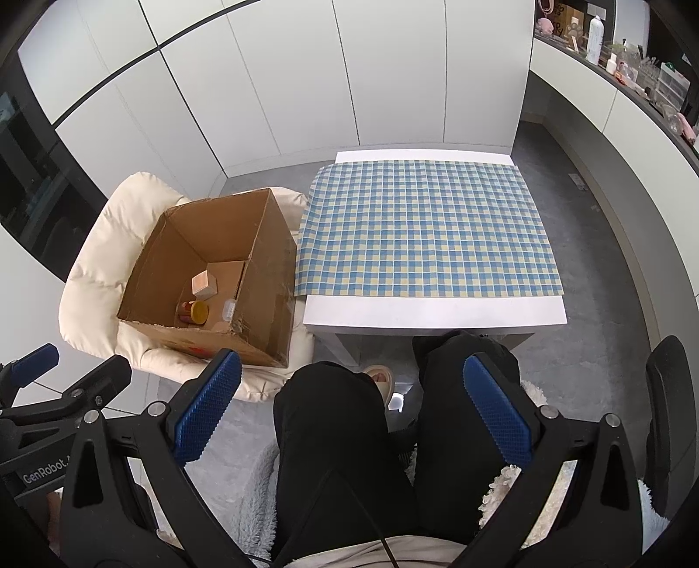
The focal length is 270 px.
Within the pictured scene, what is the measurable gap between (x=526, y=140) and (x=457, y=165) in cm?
131.4

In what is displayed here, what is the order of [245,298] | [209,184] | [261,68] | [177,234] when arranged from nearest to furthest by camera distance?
[245,298] → [177,234] → [261,68] → [209,184]

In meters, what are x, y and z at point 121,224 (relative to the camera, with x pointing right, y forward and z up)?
(-0.602, 0.505, 0.135)

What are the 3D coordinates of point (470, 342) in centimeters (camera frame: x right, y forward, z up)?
(18.2, 37.6, -10.1)

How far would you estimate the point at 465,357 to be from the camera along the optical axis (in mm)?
352

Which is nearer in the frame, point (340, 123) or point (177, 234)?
point (177, 234)

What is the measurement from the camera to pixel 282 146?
4.547 ft

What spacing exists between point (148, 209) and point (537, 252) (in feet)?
3.19

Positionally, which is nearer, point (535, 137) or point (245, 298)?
point (245, 298)

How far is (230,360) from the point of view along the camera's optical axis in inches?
3.84

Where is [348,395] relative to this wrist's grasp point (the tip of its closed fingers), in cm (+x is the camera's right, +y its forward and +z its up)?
(-0.5, 23.4, -13.5)

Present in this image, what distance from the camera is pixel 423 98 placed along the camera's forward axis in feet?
3.54

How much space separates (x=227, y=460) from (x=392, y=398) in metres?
0.67

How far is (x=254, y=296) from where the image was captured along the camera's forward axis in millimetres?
394

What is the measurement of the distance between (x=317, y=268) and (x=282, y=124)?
110.4cm

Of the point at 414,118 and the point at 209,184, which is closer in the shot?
the point at 414,118

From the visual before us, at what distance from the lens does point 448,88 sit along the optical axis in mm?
1006

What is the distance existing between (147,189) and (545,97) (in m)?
2.44

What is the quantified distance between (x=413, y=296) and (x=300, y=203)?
1.132 ft

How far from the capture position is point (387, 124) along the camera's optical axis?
4.069 feet

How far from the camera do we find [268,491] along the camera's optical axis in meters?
0.29

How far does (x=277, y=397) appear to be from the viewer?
1.270 feet

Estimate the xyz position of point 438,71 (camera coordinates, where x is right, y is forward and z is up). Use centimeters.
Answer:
(40.8, 93.7, 95.3)

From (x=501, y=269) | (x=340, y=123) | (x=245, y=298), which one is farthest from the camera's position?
(x=340, y=123)

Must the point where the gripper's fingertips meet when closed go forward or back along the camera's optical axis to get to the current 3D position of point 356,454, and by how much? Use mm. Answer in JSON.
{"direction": "forward", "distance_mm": 140}

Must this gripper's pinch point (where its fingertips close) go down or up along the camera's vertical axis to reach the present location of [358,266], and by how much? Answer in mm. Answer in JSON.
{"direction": "up", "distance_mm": 57}

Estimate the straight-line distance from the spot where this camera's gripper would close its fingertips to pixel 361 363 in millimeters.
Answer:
817
